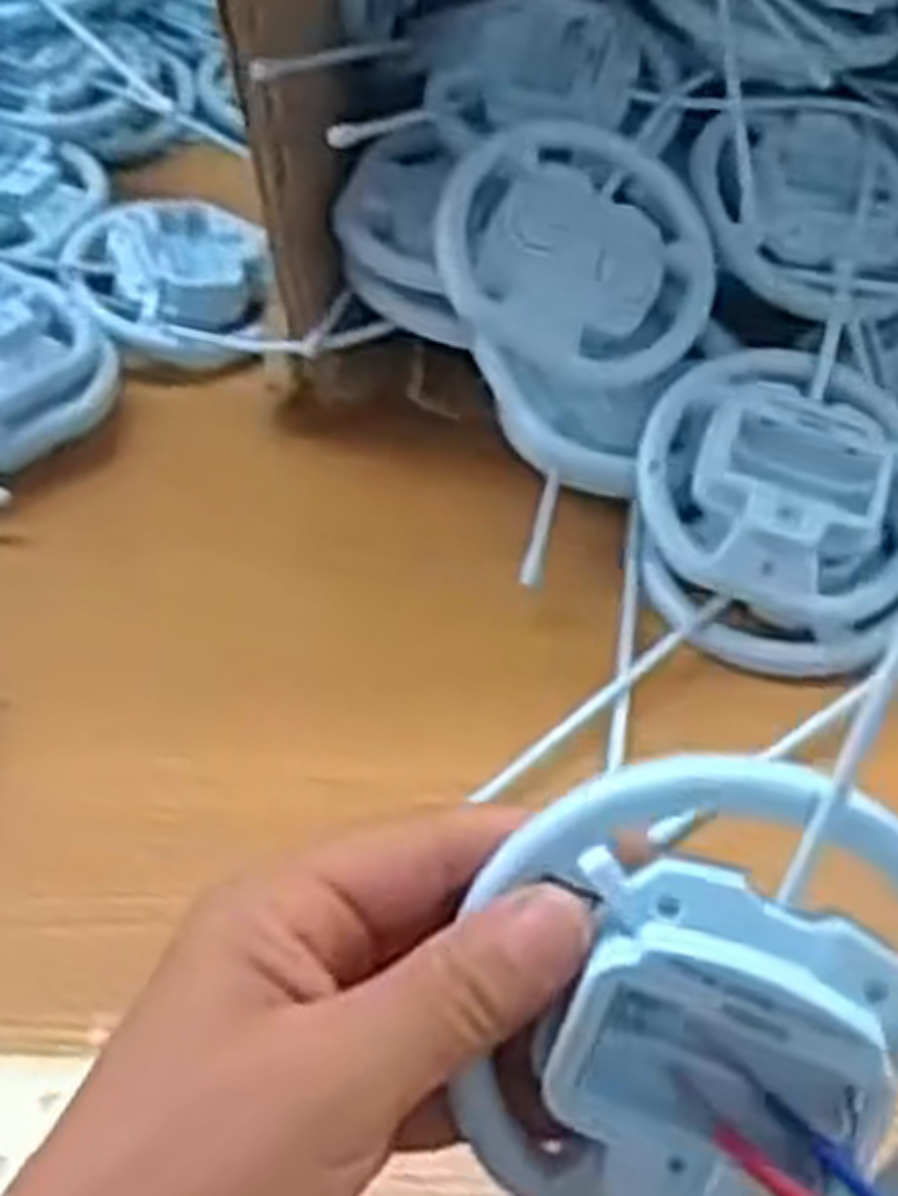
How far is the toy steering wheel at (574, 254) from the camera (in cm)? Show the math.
Edge pixels: (432, 251), (713, 251)
True span ≈ 10.4 cm
Span in pixels = 713 − 432 = 281 px
Focal length ≈ 1600 px
Distance from the camera = focal length × true span / span in pixels = 1600 × 10.4 / 281 = 59.2 cm
